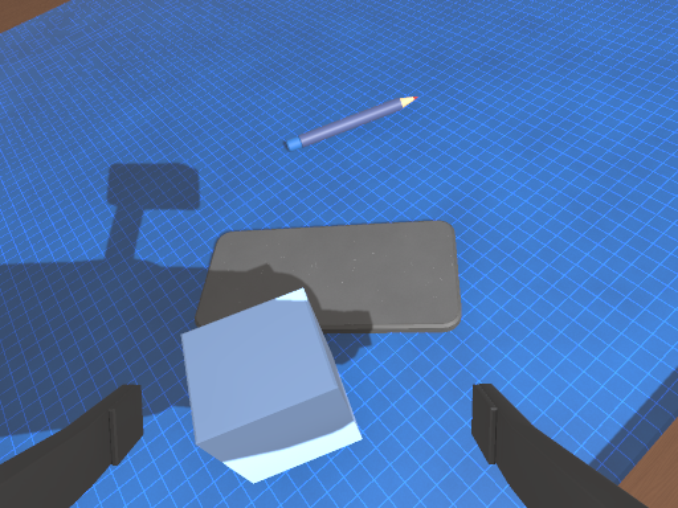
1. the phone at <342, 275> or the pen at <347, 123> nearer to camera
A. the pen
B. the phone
B
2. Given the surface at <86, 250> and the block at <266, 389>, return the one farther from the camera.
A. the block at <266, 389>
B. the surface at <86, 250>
B
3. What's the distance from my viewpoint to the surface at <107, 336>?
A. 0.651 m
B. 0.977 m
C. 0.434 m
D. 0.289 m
D
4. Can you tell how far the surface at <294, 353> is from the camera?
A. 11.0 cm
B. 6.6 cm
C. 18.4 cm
C
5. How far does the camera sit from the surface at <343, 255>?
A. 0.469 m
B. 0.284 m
B
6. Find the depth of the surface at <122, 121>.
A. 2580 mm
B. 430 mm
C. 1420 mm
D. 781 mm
B
